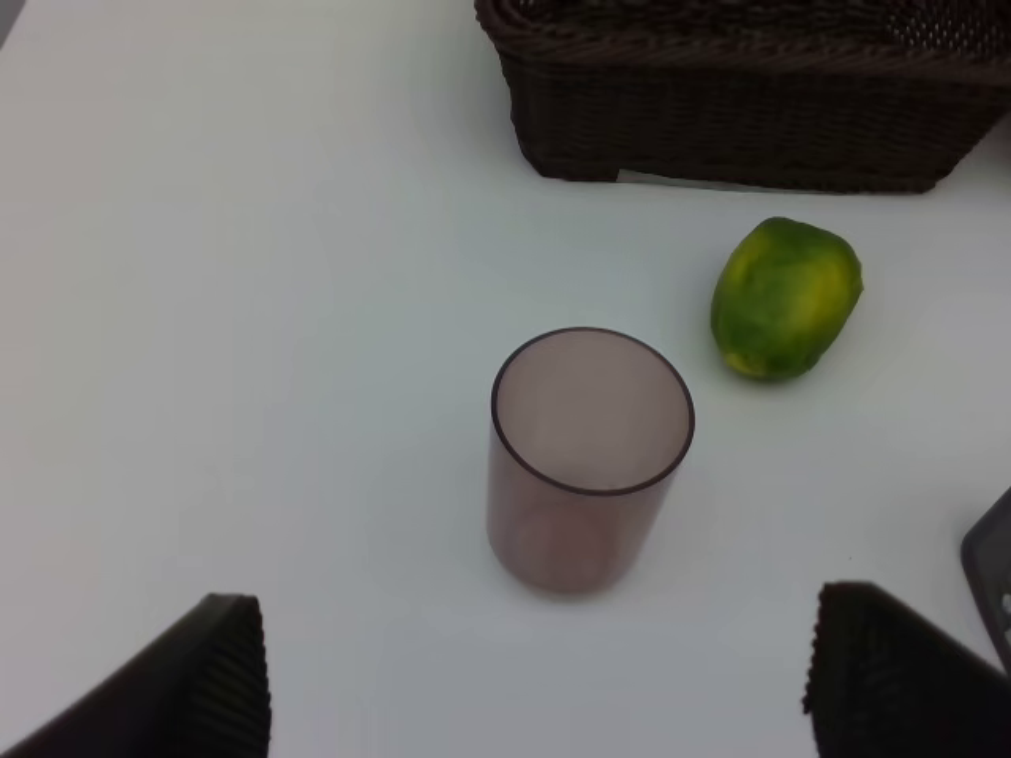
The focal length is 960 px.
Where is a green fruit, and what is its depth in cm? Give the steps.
Position in the image: (785, 299)
Edge pixels: (745, 376), (819, 229)
Apparent size = √((819 − 745)² + (376 − 229)²) = 165 px
Real size ≈ 7.6 cm
Distance from the camera = focal length × real size / apparent size = 960 × 7.6 / 165 = 44.2 cm
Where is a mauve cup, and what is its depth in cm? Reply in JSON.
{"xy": [588, 458], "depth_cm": 38.6}
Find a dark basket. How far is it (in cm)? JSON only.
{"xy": [743, 111], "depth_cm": 48.8}
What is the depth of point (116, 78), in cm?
55.8
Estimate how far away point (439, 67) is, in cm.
58.7
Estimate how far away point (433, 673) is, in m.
0.372
